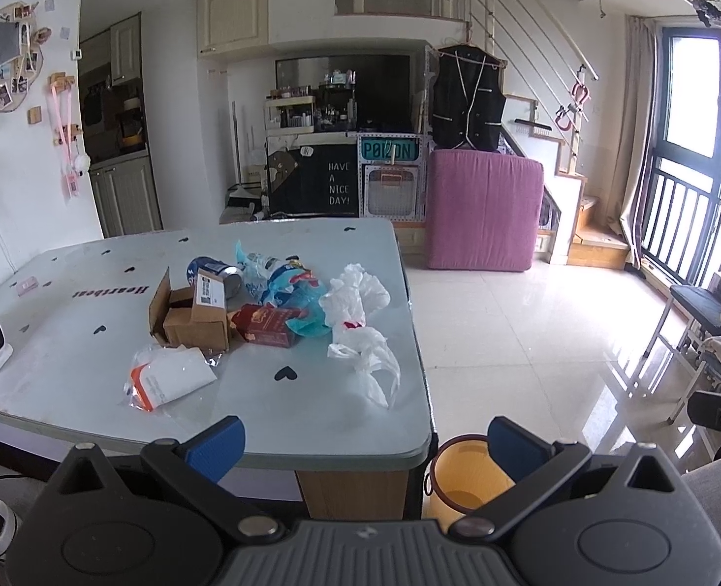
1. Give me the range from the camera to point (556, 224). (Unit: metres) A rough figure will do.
Looks like 2.35 m.
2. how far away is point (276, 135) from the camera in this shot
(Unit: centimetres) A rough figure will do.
223 cm, roughly.
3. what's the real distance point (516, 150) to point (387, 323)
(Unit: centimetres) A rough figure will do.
roughly 212 cm
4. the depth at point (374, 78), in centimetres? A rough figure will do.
That's 231 cm.
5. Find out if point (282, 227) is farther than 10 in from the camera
yes
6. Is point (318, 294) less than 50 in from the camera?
yes
